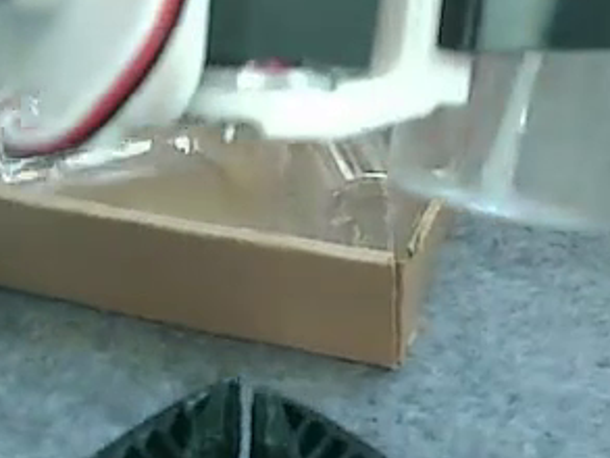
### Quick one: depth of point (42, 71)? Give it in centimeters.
Its depth is about 11.3 cm.

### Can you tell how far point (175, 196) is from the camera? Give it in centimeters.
Close to 32.5 cm.

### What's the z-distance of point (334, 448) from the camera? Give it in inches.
It's 4.7 in away.

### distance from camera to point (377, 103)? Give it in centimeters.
11.9 cm.

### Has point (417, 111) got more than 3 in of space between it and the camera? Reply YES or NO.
YES

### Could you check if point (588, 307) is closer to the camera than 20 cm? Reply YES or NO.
NO

